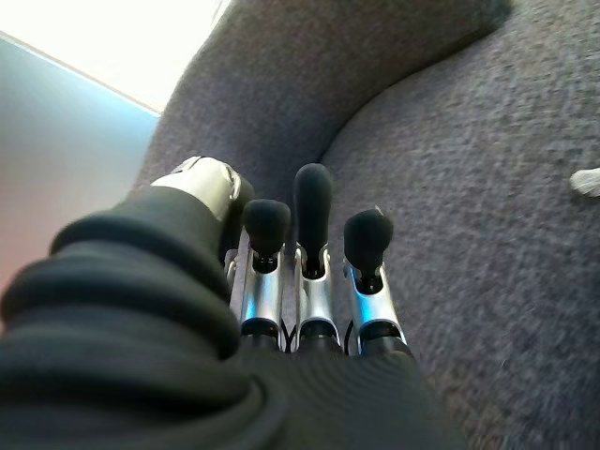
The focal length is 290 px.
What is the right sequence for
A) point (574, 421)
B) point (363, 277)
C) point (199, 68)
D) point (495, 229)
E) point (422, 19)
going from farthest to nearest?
point (199, 68)
point (422, 19)
point (495, 229)
point (574, 421)
point (363, 277)

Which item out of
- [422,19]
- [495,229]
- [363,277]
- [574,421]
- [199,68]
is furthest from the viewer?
[199,68]

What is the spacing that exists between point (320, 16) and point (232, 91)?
252 mm

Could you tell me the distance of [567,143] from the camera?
266 mm

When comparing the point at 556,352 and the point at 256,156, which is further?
the point at 256,156

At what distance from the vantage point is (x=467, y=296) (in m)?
0.280

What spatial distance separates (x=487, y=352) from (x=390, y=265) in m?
0.134

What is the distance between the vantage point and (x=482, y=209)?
0.301 m

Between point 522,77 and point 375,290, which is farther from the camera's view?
point 522,77

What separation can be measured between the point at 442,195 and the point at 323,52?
383 millimetres

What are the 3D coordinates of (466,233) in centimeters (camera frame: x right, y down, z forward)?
(19.2, 3.2, 30.4)

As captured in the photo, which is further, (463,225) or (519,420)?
(463,225)

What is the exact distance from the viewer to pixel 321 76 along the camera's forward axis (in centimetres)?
62.2

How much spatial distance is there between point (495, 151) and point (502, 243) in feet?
0.343

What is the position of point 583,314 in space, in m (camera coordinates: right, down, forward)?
(0.224, 0.083, 0.217)

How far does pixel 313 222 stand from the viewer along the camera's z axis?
0.113 meters

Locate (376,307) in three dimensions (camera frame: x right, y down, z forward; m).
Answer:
(0.036, 0.039, 0.109)

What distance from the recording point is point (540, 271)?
243mm

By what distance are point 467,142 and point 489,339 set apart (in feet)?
0.718

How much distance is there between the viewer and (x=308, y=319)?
0.356 ft

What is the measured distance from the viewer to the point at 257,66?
25.88 inches

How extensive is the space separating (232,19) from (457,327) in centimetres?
68.0

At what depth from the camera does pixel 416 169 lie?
0.403 meters
